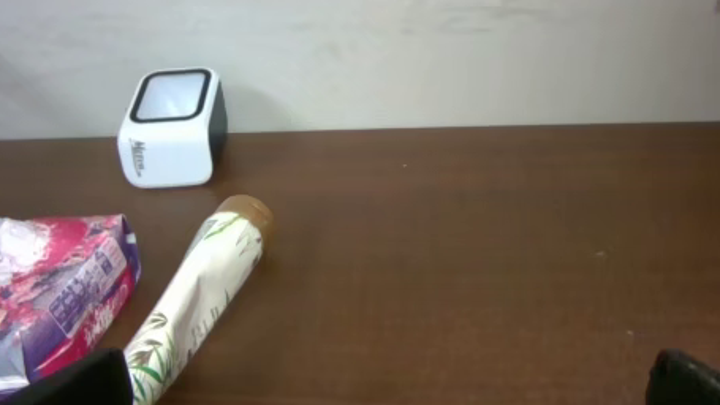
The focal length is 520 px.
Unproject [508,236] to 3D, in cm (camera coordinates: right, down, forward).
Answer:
(12.3, 2.8, 41.9)

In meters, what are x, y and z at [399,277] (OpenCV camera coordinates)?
(0.030, 0.056, 0.385)

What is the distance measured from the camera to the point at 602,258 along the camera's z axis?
0.386 meters

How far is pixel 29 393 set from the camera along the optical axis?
7.7 centimetres

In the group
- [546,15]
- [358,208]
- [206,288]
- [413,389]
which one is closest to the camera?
[413,389]

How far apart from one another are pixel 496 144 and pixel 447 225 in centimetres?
17.5

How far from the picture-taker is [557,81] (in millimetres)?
582

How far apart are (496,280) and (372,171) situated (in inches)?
7.98

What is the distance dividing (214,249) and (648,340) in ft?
0.938

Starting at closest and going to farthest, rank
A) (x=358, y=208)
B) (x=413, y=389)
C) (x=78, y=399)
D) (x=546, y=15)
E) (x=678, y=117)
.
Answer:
(x=78, y=399) → (x=413, y=389) → (x=358, y=208) → (x=546, y=15) → (x=678, y=117)

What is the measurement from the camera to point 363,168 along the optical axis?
542mm

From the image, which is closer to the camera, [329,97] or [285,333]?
[285,333]

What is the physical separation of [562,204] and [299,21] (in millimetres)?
345

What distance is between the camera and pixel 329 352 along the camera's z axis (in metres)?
0.326

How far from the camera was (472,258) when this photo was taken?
1.304 feet

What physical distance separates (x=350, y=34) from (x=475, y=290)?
0.342m

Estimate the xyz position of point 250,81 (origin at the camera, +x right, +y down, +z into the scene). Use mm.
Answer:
(-130, -145, 615)

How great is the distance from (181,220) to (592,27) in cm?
47.5

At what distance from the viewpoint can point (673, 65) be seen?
561 millimetres

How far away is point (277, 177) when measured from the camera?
537 mm

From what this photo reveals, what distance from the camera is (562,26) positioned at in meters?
0.550

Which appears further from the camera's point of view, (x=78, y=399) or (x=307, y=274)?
(x=307, y=274)

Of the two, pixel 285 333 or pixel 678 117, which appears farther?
pixel 678 117
